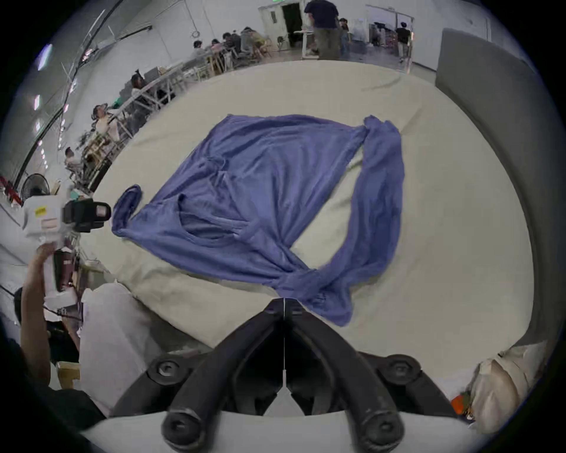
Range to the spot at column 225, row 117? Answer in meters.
around 0.438 m
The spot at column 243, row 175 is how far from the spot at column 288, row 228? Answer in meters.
around 0.149 m
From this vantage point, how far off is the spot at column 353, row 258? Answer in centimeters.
around 20.6 cm
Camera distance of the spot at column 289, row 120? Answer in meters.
around 0.356 m
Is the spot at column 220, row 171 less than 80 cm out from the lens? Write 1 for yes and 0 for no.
1
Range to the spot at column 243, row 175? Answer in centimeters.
around 31.0 cm
